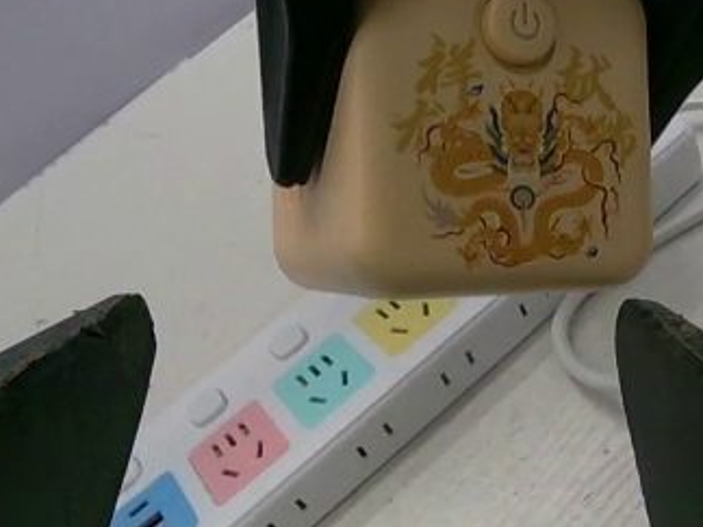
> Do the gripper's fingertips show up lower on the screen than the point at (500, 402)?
no
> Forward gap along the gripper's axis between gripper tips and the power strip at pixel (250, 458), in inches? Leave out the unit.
2.0
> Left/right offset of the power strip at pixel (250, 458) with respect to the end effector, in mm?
55 to the left
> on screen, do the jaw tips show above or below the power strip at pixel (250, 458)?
above
